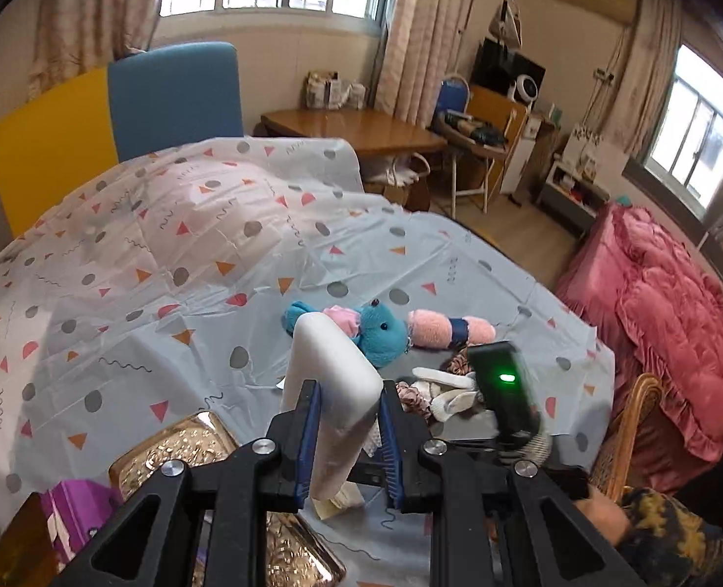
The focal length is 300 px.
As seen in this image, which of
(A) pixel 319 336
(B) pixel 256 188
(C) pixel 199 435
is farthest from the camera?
(B) pixel 256 188

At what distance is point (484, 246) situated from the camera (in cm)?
60.3

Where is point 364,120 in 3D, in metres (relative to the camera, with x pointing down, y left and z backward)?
(-0.689, -0.020, -1.060)

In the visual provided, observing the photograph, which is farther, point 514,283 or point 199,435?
point 514,283

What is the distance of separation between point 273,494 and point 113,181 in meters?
0.782

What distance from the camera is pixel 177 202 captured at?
446 millimetres

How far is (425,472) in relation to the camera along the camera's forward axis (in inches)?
2.60

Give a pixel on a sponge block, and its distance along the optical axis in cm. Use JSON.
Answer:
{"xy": [332, 388], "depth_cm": 11.3}

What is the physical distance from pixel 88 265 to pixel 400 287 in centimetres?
59.0

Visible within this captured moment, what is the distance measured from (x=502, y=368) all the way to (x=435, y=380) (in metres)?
0.172

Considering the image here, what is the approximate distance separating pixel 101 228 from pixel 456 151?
162.3 centimetres

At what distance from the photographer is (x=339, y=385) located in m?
0.111

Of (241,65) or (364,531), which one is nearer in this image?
(364,531)

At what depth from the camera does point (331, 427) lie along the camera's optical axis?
4.62 inches

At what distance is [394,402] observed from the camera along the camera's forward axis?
10.0 cm

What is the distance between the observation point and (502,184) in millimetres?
1919

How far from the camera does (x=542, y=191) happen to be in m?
2.094

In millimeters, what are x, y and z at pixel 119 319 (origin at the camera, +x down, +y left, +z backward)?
(33, 356, -338)

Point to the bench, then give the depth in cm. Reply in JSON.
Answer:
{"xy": [153, 280], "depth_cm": 40.9}
